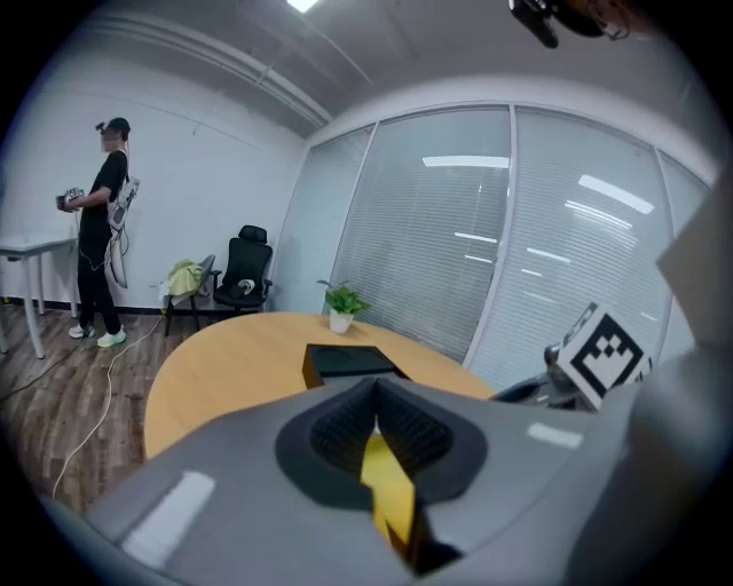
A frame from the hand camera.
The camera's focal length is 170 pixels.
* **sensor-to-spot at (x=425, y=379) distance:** 540 mm
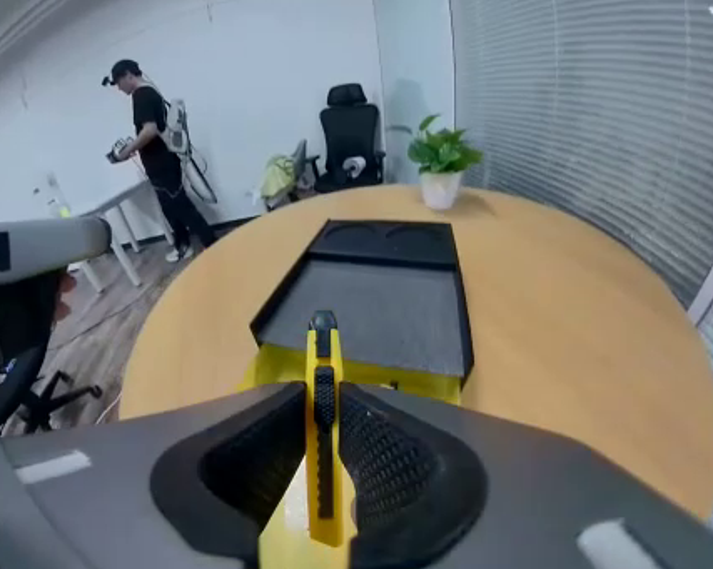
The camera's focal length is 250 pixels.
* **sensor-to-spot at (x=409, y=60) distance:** 1188 mm
